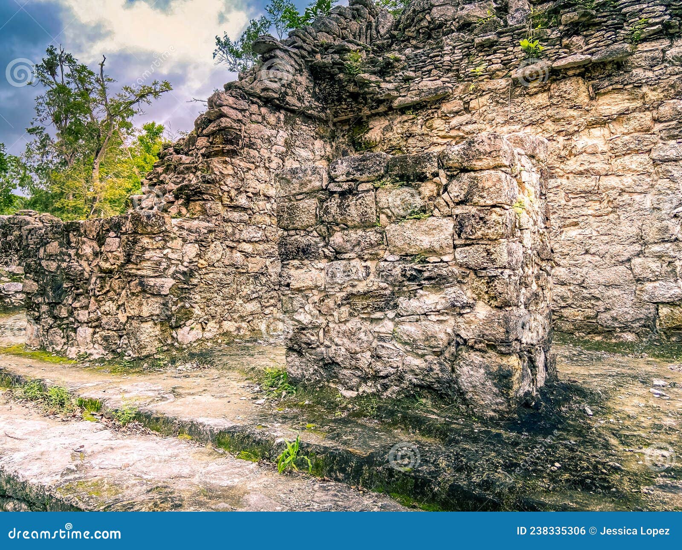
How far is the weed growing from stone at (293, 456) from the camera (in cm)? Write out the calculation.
Endpoints: (297, 436), (297, 471)
Physical span ≈ 19.4 cm
Span in the image = 471 − 436 = 35 px
Focal length ≈ 450 px
Depth = focal length × physical span ÷ span in the image = 450 × 19.4 ÷ 35 = 249.4 cm
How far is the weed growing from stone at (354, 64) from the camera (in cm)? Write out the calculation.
Endpoints: (353, 50), (353, 76)
Physical span ≈ 35.4 cm
Span in the image = 76 − 50 = 26 px
Depth = focal length × physical span ÷ span in the image = 450 × 35.4 ÷ 26 = 612.7 cm
